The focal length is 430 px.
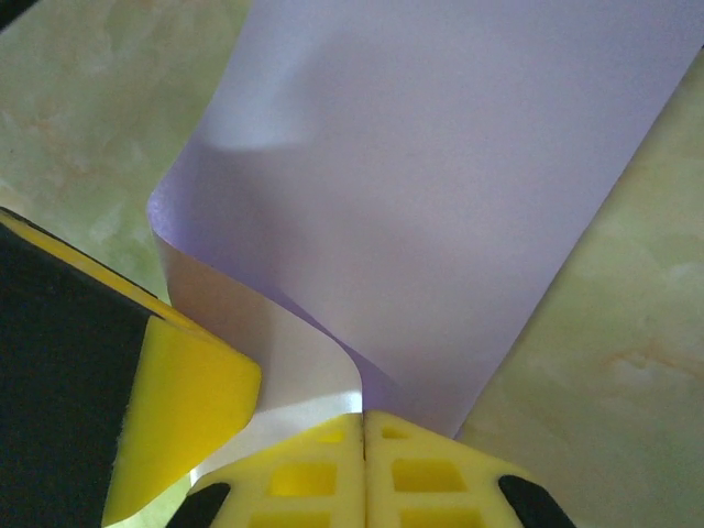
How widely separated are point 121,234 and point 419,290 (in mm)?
91

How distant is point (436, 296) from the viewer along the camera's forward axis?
93mm

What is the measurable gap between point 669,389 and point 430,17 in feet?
0.298

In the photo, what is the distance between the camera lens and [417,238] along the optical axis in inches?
3.74

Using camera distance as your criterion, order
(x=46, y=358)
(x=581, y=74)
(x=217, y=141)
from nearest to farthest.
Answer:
1. (x=46, y=358)
2. (x=581, y=74)
3. (x=217, y=141)

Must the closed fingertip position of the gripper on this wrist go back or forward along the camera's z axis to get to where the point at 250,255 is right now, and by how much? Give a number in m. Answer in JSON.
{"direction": "forward", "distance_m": 0.017}

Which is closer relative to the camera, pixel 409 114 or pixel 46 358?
pixel 46 358

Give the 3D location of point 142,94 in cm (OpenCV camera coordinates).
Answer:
(-6.4, -5.1, 12.7)

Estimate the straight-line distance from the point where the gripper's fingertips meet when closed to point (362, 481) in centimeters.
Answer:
2.9

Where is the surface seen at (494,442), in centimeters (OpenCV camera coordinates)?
(2.8, 3.6, 8.7)

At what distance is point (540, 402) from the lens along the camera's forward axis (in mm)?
84

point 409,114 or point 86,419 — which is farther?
point 409,114

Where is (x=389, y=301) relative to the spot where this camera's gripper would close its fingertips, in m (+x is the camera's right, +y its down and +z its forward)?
(0.006, -0.028, 0.003)

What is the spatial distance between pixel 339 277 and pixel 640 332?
0.062m

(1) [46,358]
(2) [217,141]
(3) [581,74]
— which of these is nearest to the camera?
(1) [46,358]

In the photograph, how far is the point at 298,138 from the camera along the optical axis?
0.352ft

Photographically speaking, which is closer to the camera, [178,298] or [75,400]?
[75,400]

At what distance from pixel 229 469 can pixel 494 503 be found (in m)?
0.041

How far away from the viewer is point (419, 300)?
0.308ft

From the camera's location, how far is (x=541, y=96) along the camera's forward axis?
8.7cm

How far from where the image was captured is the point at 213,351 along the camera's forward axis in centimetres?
8.4

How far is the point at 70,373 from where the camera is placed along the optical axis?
65 millimetres

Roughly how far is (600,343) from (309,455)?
0.190ft

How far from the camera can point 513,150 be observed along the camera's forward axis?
3.50 inches

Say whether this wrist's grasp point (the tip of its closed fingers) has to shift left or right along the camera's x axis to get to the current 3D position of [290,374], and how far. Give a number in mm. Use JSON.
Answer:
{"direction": "left", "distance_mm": 17}

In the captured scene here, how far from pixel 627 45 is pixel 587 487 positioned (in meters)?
0.085

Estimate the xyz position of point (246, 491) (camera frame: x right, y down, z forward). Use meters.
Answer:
(-0.016, 0.033, 0.062)
